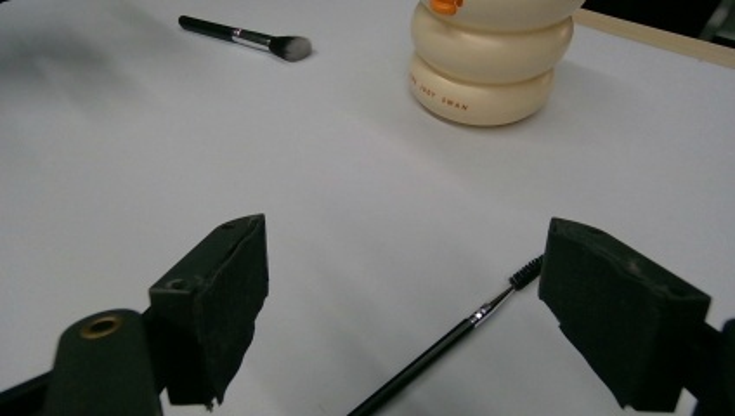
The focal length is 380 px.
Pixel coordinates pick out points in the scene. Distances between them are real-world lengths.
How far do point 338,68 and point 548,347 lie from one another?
0.258 m

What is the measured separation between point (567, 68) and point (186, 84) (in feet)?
1.033

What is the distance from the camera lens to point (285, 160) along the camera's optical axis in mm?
244

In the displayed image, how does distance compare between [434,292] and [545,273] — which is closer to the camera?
[545,273]

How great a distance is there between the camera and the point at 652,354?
0.066m

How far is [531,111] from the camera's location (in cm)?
24.9

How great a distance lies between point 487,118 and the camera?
24.5 cm

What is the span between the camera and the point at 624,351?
7.1 centimetres

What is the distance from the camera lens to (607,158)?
234 millimetres

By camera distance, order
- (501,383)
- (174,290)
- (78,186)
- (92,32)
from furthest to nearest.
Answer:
(92,32)
(78,186)
(501,383)
(174,290)

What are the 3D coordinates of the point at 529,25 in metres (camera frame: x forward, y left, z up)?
(0.201, -0.087, 0.098)

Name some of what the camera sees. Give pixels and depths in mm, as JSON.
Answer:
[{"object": "cream ringed holder", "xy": [489, 73], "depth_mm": 221}, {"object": "thin wand", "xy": [451, 338], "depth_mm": 161}]

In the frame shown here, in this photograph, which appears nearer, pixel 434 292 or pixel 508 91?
pixel 434 292

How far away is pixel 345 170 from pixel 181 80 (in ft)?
0.603

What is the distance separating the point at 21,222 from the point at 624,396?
0.291 metres

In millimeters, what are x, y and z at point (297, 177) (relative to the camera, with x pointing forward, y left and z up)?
(233, 43, 19)

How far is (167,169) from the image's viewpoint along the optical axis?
0.243 metres

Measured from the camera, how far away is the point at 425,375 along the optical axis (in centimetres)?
15.4
